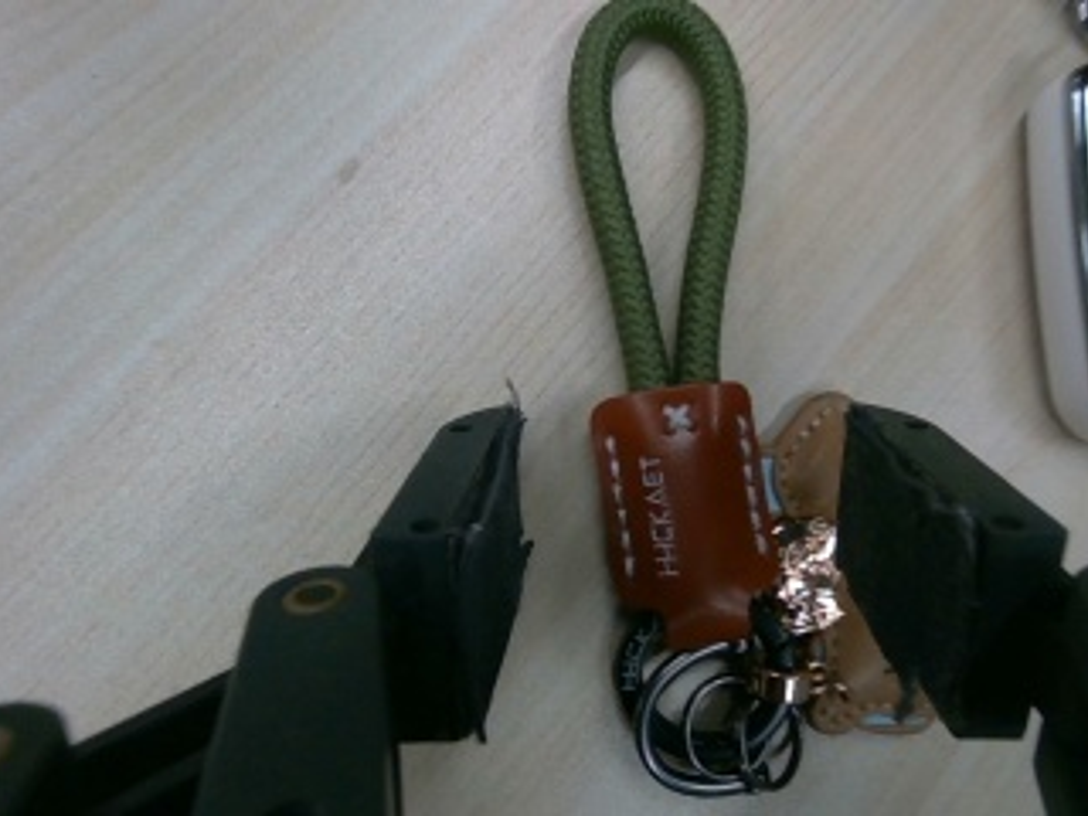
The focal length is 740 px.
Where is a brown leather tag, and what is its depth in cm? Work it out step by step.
Position in the image: (681, 501)
Endpoints: (662, 390), (710, 640)
Apparent size = √((710 − 662)² + (640 − 390)²) = 255 px
True size ≈ 3.9 cm
Depth = focal length × true size ÷ apparent size = 740 × 3.9 ÷ 255 = 11.3 cm
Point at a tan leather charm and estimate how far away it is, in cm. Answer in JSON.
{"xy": [810, 460], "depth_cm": 12.4}
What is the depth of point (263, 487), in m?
0.111
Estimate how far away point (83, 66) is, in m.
0.110
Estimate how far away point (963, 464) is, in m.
0.080
